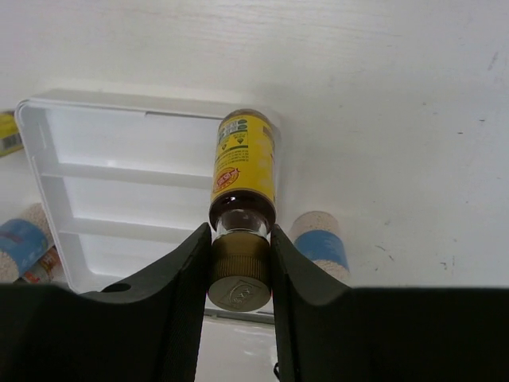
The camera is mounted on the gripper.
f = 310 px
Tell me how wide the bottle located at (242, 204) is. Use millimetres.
It measures about 33 mm.
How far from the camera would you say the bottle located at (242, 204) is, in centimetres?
Close to 15.1 cm.
